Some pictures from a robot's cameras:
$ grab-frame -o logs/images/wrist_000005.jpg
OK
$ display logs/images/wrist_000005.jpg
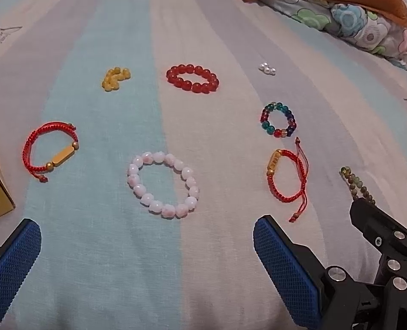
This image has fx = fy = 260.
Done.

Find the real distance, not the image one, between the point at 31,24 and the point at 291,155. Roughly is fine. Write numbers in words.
Six hundred twenty-seven millimetres
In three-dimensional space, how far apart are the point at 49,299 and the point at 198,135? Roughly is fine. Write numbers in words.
Two hundred twenty-nine millimetres
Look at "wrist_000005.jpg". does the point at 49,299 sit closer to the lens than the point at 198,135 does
Yes
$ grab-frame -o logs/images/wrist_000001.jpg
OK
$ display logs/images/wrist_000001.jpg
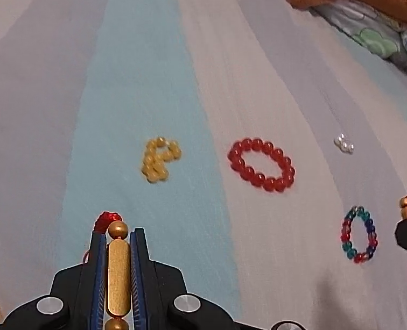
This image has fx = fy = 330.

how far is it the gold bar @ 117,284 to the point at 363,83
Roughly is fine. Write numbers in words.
Six hundred eighty-two millimetres
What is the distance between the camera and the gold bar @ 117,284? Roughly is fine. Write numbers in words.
One hundred one millimetres
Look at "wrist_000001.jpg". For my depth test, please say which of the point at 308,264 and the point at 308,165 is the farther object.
The point at 308,165
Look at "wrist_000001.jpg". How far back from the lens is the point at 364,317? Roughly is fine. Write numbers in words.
Two hundred seventy-three millimetres
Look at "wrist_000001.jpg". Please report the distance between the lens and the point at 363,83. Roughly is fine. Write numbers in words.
Six hundred thirty-one millimetres
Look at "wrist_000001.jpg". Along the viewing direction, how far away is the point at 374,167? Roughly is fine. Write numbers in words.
Four hundred twenty-eight millimetres
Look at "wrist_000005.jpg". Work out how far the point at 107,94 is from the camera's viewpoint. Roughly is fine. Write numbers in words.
Three hundred eighteen millimetres
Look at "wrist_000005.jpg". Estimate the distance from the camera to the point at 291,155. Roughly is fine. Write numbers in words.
Three hundred eleven millimetres
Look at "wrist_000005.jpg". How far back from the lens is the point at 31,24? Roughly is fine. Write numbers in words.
Four hundred sixty-seven millimetres
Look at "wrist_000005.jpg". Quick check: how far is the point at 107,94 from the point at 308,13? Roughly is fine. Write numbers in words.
Eight hundred thirty-five millimetres
